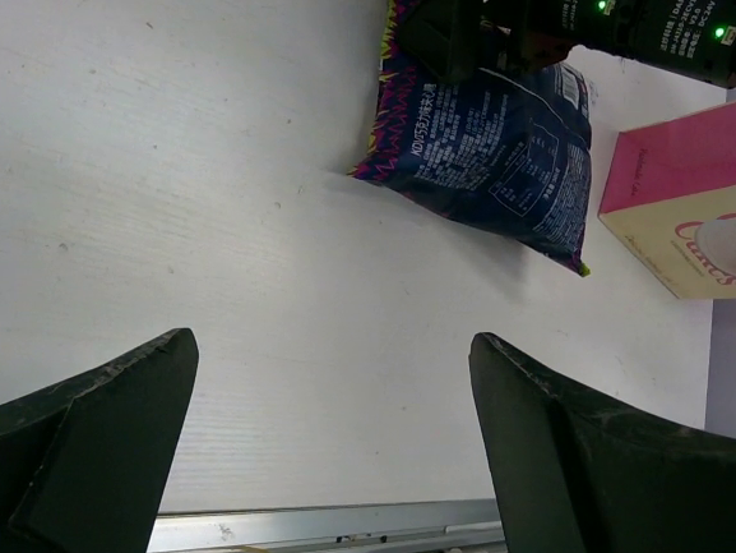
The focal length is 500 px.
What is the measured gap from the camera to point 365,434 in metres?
0.352

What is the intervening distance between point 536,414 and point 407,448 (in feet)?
0.970

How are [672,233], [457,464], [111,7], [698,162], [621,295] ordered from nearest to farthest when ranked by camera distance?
1. [111,7]
2. [457,464]
3. [698,162]
4. [672,233]
5. [621,295]

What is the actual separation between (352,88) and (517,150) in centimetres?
12.2

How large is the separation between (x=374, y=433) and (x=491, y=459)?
241 mm

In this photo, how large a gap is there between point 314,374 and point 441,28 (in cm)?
23.5

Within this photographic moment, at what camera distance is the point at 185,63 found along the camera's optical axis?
0.285 meters

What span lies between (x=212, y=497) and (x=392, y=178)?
0.740ft

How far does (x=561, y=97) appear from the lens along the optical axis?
396 mm

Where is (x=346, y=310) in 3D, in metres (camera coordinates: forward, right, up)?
(0.346, -0.015, -0.024)

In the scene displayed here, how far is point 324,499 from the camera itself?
1.087 ft

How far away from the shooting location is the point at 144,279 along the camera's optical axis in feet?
0.884

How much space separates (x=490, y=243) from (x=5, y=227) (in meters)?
0.344

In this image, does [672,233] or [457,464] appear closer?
[457,464]

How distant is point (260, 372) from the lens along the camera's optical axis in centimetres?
30.8

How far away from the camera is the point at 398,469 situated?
370 millimetres

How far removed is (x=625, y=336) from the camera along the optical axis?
56.1 cm

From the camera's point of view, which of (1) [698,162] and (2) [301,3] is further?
(1) [698,162]

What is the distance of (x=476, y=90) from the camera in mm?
336

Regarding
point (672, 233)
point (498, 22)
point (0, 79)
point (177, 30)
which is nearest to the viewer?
point (0, 79)

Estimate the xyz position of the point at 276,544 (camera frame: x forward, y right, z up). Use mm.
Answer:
(310, -58, -170)

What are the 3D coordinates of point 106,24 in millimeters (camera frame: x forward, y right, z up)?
(261, -139, 134)

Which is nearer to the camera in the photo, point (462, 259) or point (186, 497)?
point (186, 497)
